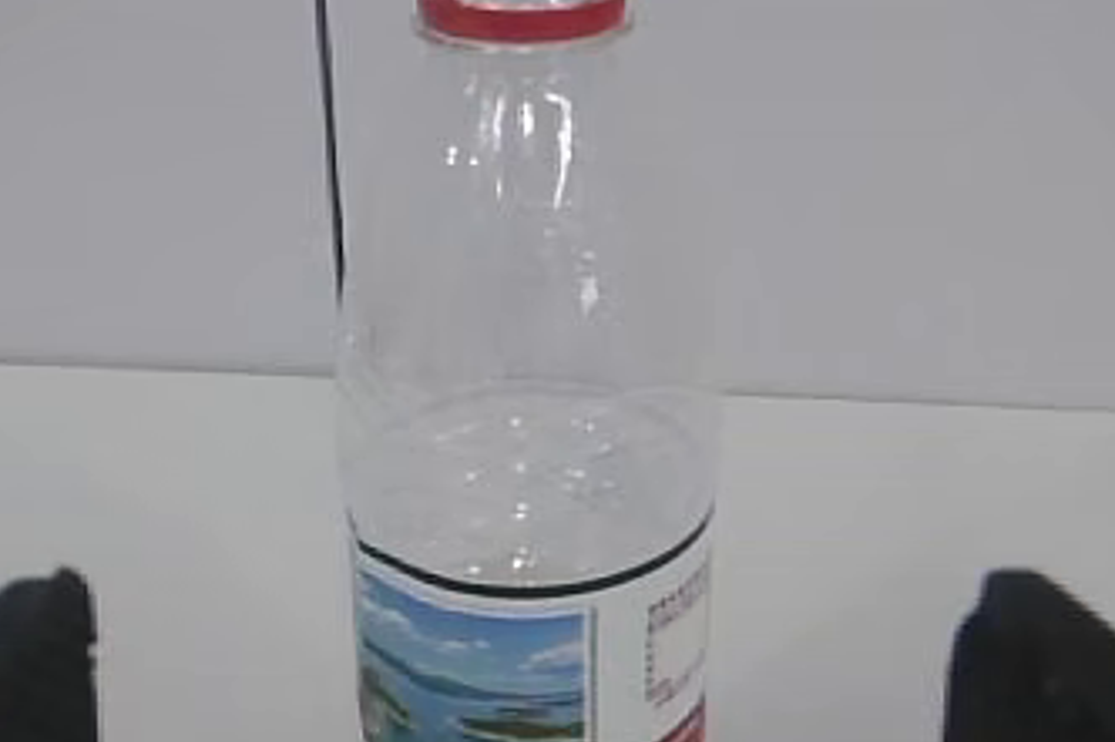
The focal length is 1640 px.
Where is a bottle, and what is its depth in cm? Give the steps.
Pixel: (528, 418)
Edges: (350, 508), (710, 508)
Apparent size = 710 − 350 = 360 px
True size ≈ 5.7 cm
Depth = focal length × true size ÷ apparent size = 1640 × 5.7 ÷ 360 = 26.0 cm
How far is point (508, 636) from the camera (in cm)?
25.4
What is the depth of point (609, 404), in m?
0.249
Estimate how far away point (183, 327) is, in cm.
56.2
